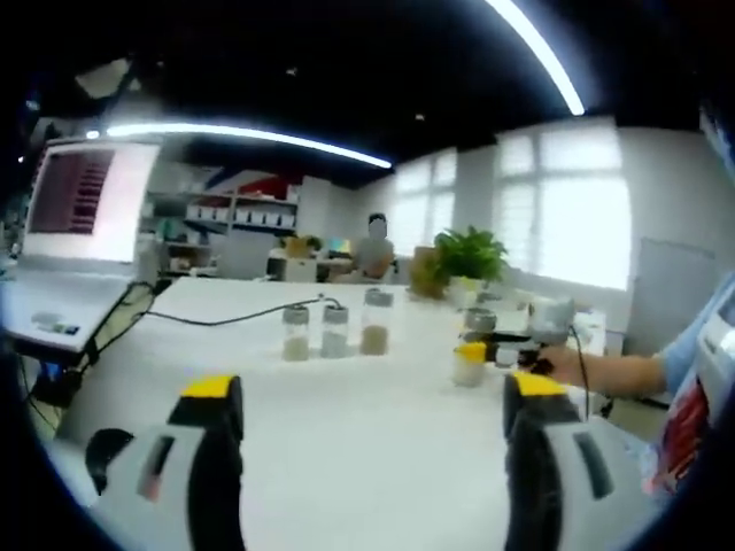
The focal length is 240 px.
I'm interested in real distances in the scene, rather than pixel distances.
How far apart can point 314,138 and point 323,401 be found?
4.079 meters

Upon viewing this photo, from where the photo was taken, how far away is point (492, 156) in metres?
2.558

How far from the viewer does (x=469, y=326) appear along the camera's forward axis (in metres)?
0.346

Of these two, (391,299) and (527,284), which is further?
(527,284)

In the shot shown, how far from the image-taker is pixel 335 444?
20.0cm

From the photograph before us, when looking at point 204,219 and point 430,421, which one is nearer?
point 430,421

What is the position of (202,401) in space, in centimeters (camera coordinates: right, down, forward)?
(-7.2, 5.4, 7.0)

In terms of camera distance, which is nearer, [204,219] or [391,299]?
[391,299]

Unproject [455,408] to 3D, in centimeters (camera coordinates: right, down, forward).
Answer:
(11.2, 18.7, 28.2)

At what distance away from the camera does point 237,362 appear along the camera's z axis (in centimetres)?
32.6

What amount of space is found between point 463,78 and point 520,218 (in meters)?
1.626

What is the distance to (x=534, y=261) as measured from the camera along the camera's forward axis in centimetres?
212.1

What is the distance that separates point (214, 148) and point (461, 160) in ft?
16.037

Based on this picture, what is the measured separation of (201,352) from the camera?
0.317 meters

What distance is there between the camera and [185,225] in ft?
12.566

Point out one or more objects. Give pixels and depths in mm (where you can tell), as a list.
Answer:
- laptop (80,207)
- black cable (229,321)
- potted plant (466,257): 1004 mm

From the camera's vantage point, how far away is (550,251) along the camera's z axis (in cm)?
195.6

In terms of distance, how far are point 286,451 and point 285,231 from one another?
5.102 metres
